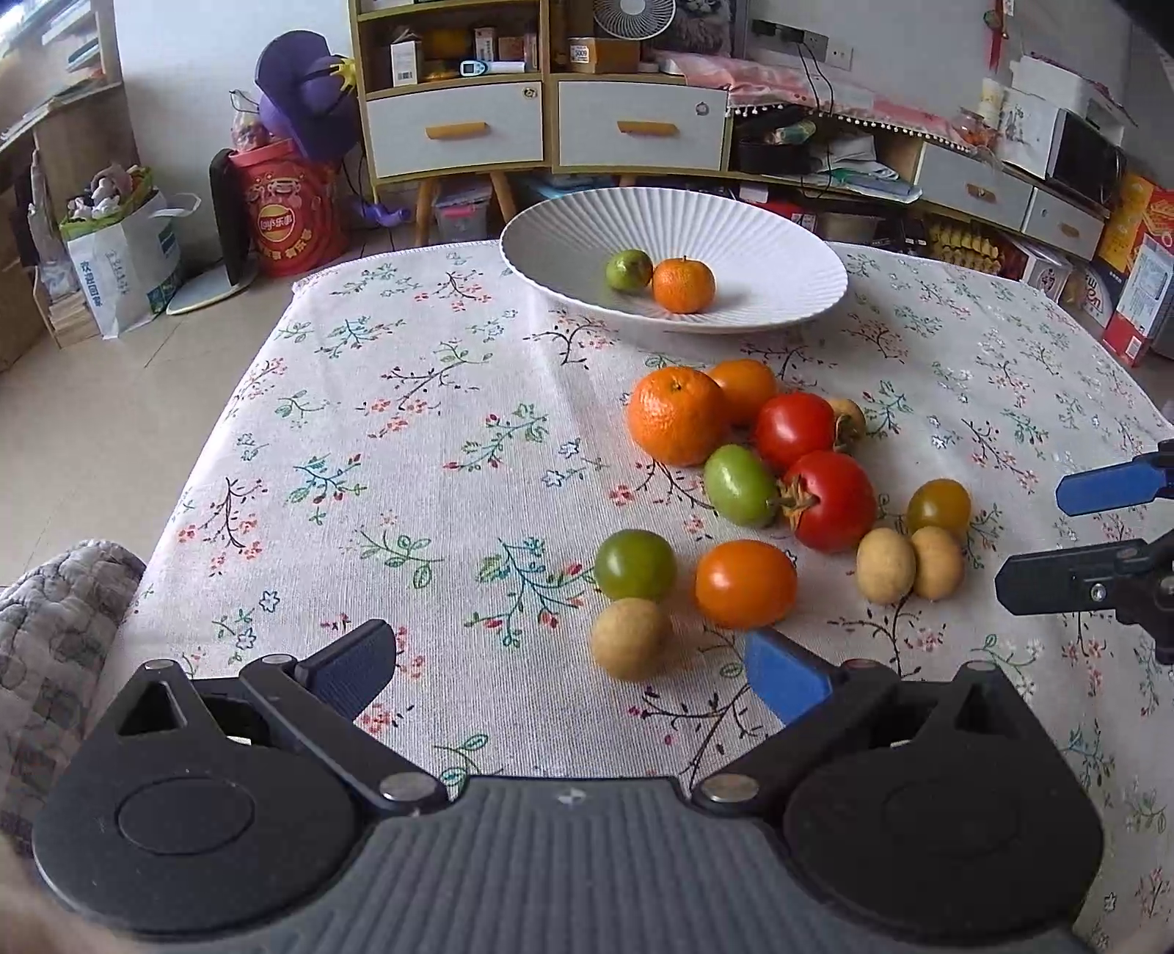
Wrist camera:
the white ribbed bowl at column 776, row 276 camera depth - 30.5 cm
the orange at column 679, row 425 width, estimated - 4.0 cm
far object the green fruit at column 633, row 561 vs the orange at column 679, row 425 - the orange
